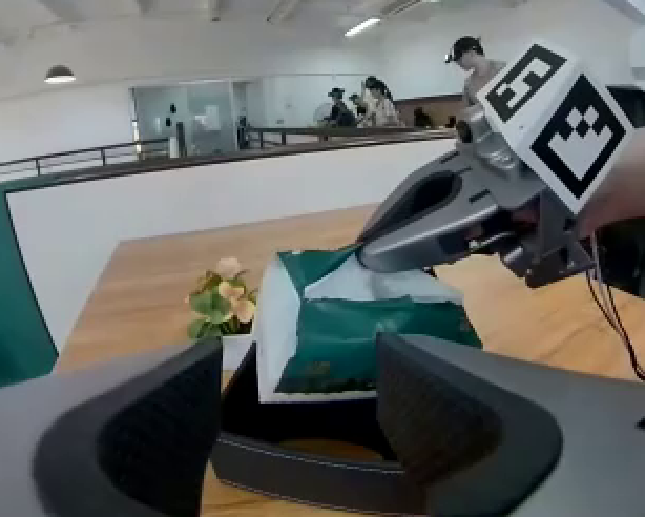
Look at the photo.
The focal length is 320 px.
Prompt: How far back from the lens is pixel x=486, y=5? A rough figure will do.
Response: About 3.75 meters.

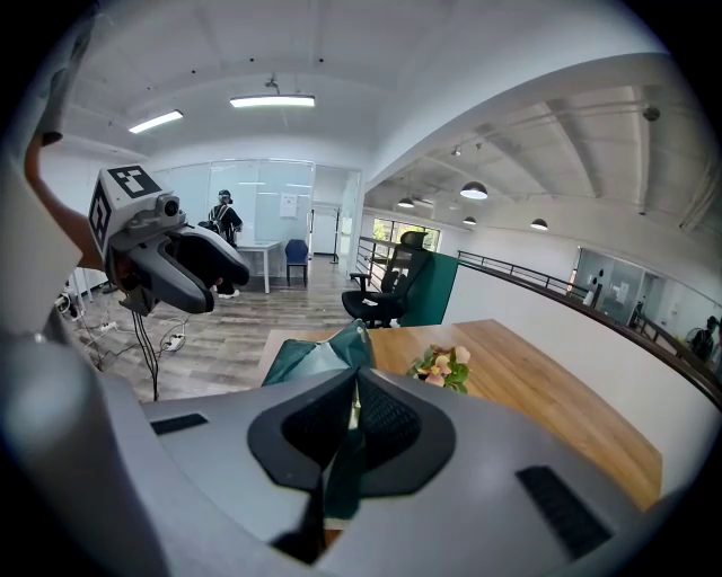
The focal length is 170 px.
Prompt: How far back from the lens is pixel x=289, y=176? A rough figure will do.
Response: About 2.90 meters.

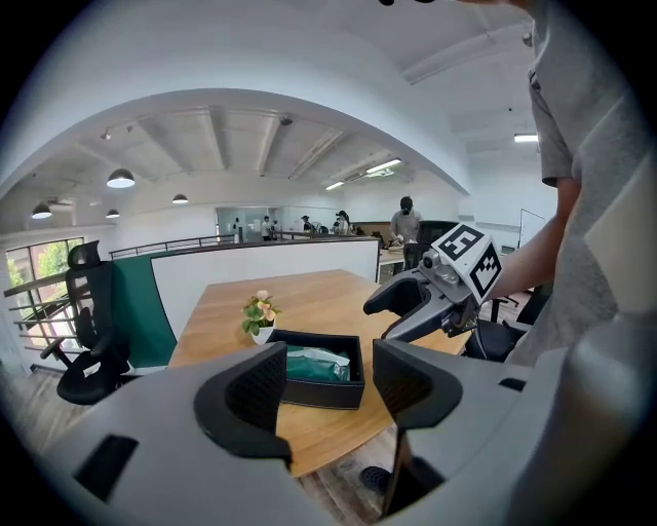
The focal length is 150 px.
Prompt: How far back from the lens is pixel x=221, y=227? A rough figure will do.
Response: About 5.02 meters.

